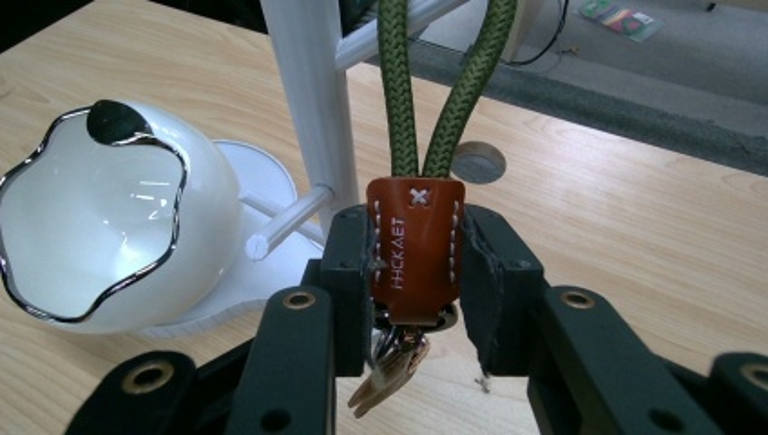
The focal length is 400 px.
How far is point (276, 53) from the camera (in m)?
0.109
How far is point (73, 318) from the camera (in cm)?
19.6
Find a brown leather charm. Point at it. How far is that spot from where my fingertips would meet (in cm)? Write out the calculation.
Where the fingertips would meet: at (414, 240), depth ≈ 11.2 cm
Brown leather charm: at (413, 203), depth ≈ 8.7 cm
Forward = object depth - fingertip depth = 8.7 - 11.2 = -2.5 cm
Right of the fingertips ≈ -0.2 cm
Down from the fingertips ≈ -0.9 cm
Total distance = √(forward² + right² + down²) = √((-2.5)² + (-0.2)² + (-0.9)²) = 2.7 cm
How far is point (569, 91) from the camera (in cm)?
137.3
